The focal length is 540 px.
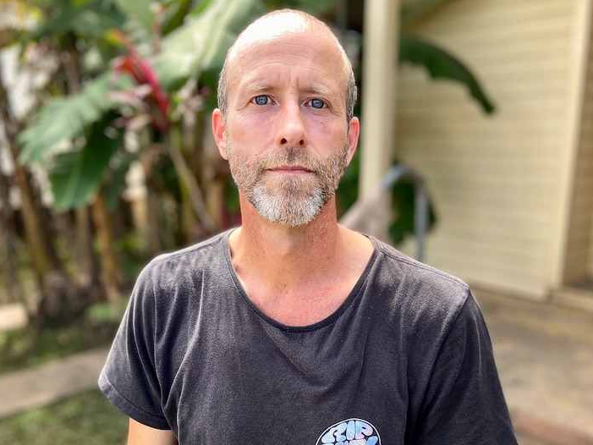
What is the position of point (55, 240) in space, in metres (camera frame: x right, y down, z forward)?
(-2.08, 0.16, 4.71)

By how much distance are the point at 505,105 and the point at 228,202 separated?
2.27m

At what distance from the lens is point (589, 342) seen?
3216mm

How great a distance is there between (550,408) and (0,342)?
4.06m

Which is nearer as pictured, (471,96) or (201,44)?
(201,44)

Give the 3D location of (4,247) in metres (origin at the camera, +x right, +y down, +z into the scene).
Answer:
(-2.27, 0.19, 4.25)

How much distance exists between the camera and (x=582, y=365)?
113 inches

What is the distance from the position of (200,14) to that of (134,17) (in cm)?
37

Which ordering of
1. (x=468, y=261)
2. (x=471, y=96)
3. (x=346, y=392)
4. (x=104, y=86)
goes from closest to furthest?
(x=346, y=392)
(x=104, y=86)
(x=471, y=96)
(x=468, y=261)

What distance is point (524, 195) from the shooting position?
4.18m

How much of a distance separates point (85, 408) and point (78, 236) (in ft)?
5.56

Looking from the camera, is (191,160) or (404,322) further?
(191,160)

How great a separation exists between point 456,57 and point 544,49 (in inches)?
28.7

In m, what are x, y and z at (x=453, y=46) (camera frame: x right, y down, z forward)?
(1.31, -1.46, 4.53)

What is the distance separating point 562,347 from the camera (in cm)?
315

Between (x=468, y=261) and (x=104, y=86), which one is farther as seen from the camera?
(x=468, y=261)

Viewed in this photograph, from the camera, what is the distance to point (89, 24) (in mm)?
3371

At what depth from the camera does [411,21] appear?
14.8 ft

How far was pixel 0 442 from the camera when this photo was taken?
3.00m

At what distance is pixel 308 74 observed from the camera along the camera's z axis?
36.1 inches

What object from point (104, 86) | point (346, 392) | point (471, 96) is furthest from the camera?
point (471, 96)

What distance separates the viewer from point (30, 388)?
3.58 m

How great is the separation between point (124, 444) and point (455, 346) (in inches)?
104
